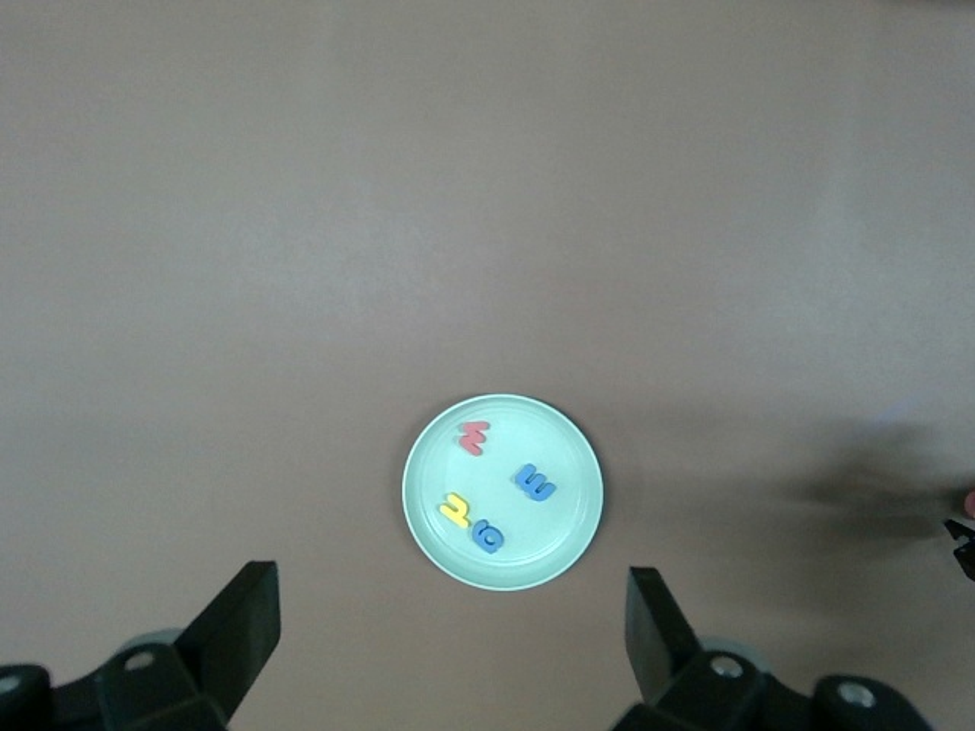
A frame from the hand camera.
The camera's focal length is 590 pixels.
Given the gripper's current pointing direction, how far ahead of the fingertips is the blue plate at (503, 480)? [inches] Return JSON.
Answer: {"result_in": 17.1}
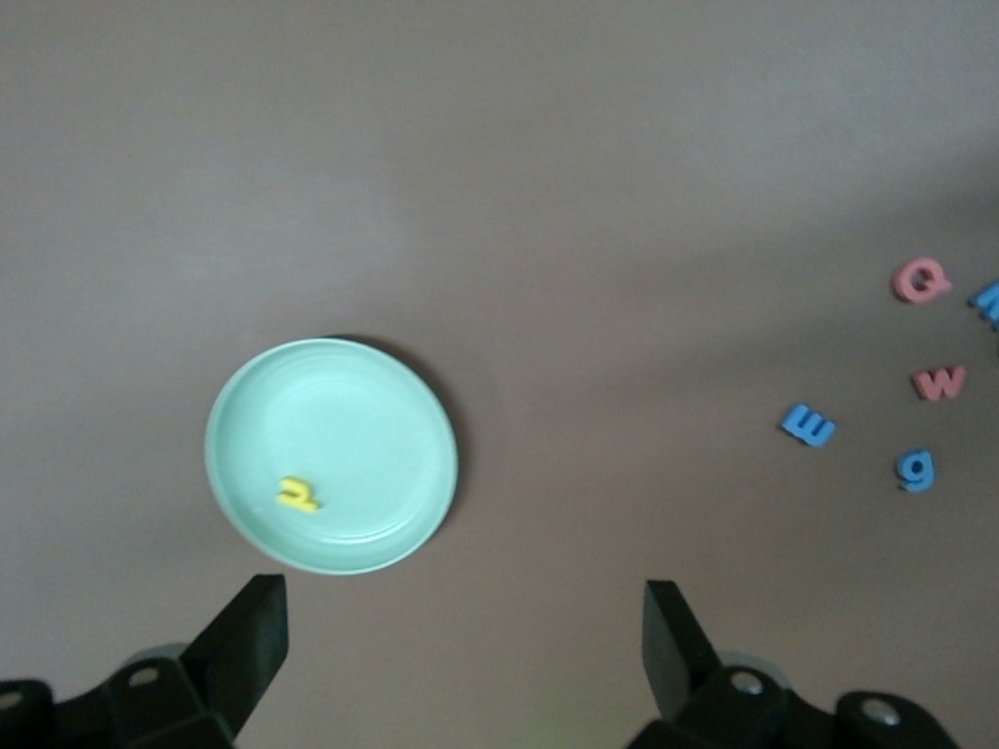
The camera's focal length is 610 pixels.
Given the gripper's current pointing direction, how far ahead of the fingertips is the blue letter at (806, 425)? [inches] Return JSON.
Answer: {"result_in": 12.7}
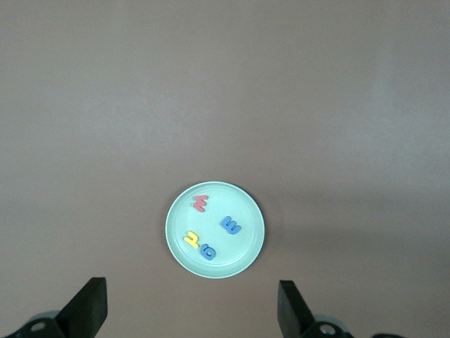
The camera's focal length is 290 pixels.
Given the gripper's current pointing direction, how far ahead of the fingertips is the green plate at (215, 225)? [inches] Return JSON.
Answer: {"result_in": 17.1}
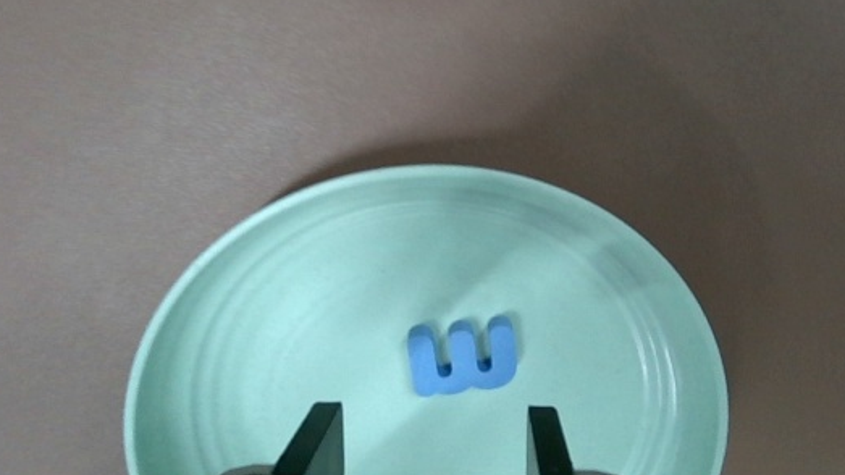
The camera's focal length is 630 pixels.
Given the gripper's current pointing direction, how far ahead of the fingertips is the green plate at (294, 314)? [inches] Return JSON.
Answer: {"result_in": 2.0}
